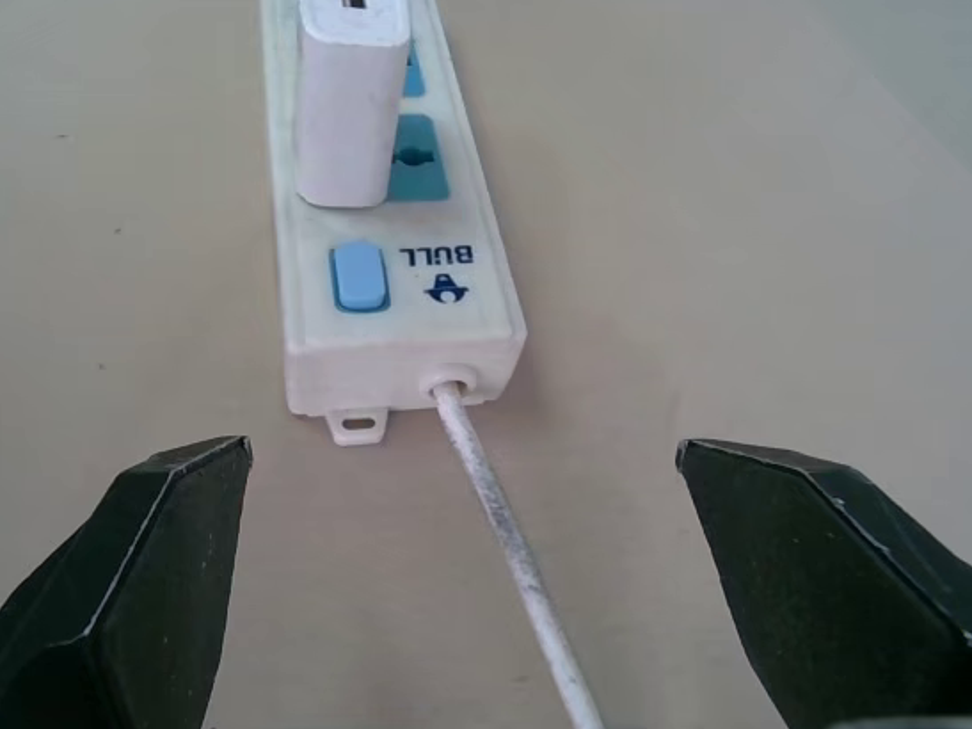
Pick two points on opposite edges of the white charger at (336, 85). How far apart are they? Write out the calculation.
Real span ~ 2.2 cm
Edges: (297, 84), (403, 87)
Span in pixels = sqrt((403 - 297)**2 + (87 - 84)**2) = 106 px
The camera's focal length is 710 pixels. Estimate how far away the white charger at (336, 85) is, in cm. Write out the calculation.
Distance = focal length * real span / span in pixels = 710 * 2.2 / 106 = 14.7 cm
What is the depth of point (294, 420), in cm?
18.6
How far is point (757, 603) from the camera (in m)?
0.083
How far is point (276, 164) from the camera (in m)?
0.183
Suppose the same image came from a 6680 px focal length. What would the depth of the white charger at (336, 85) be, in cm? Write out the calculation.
Distance = focal length * real span / span in pixels = 6680 * 2.2 / 106 = 138.6 cm
